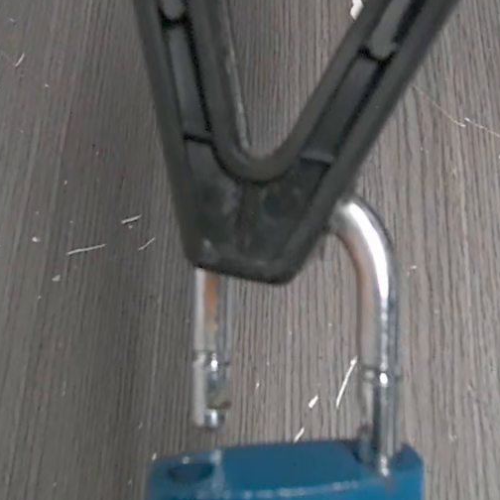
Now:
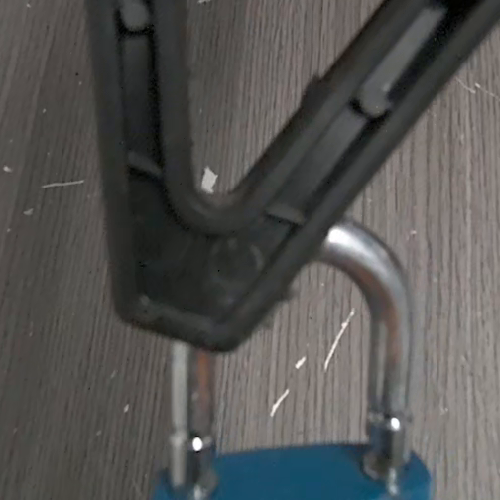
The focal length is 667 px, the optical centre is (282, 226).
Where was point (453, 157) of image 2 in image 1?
[448, 191]
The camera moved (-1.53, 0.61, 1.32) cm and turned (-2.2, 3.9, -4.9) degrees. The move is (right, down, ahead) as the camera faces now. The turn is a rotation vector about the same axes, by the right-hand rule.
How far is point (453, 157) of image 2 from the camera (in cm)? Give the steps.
Same point in image 1: (448, 191)
Lens distortion: small
Corrected for the turn = (448, 191) rotated by (2.2, -3.9, 4.9) degrees = (404, 178)
Disparity in x = 404 - 453 = -49 px
Pixels from centre = 404 - 282 = 122 px
Depth = (focal length * move right - pixels from centre * move ahead) / disparity = (667 * (-1.53) - 122 * 1.32) / (-49) = (-1020.51 - 161.04) / (-49) = -1181.55 / (-49) = 24.1 cm
